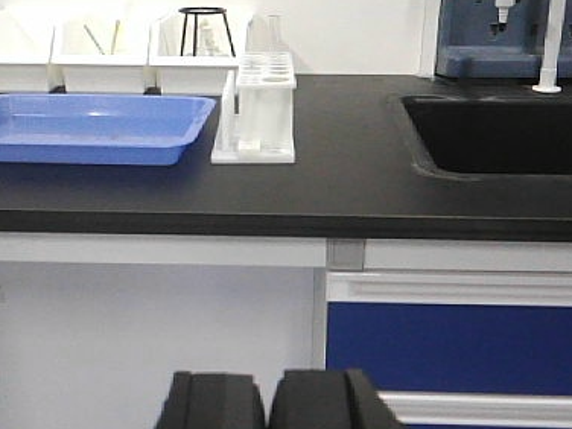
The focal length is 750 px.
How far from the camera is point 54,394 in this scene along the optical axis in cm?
125.4

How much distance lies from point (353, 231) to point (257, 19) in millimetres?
767

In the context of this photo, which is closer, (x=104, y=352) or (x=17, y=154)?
(x=17, y=154)

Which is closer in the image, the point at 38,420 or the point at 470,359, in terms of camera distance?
the point at 470,359

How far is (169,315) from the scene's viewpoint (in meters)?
1.200

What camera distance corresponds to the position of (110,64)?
1.212 metres

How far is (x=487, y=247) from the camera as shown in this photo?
29.61 inches

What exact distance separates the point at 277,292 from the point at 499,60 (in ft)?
1.824

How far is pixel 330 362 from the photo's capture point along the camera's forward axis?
2.666 ft

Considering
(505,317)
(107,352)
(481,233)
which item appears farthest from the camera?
(107,352)

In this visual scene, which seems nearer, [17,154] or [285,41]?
[17,154]

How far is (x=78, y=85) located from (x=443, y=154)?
61.4 centimetres

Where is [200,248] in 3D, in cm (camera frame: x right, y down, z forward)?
(-8.8, 3.5, 75.7)

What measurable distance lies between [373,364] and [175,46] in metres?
0.758

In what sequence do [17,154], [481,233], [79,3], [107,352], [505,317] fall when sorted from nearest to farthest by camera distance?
[481,233] → [505,317] → [17,154] → [107,352] → [79,3]

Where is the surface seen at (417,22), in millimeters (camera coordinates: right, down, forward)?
(240, -354, 1398)

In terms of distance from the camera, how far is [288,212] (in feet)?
2.438

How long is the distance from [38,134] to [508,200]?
2.024ft

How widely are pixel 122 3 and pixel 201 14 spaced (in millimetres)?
227

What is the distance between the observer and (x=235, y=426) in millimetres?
100

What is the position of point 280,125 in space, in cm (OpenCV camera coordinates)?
(-0.7, -10.7, 90.7)

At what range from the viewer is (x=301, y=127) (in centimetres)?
105.0

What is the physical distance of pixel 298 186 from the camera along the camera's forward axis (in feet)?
2.678
